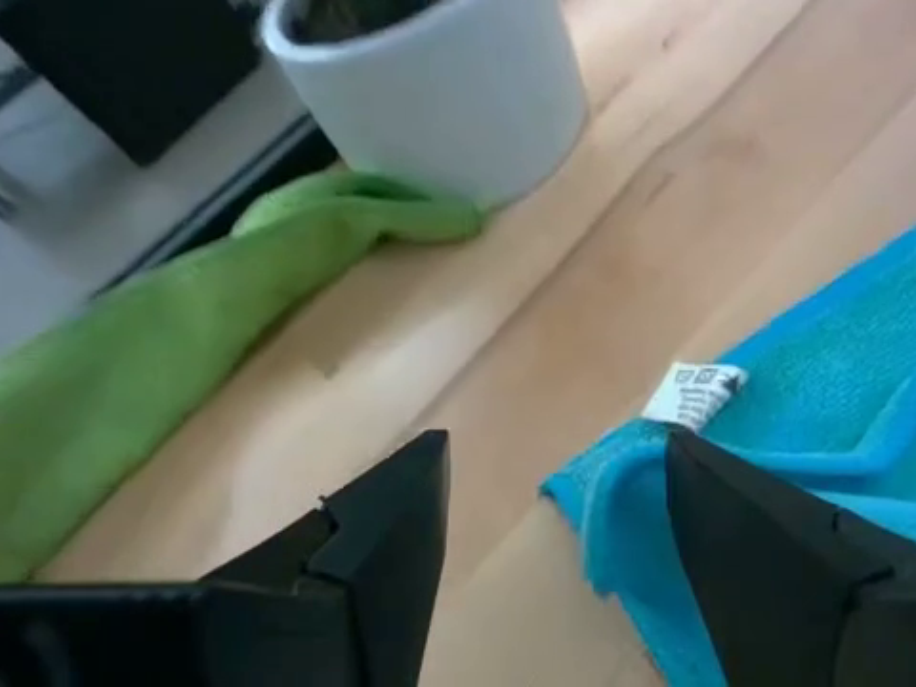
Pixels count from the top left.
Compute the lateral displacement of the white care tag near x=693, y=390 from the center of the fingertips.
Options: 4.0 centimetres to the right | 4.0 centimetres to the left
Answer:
4.0 centimetres to the right
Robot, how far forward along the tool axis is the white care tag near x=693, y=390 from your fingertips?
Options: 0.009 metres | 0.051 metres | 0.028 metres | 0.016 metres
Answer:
0.051 metres
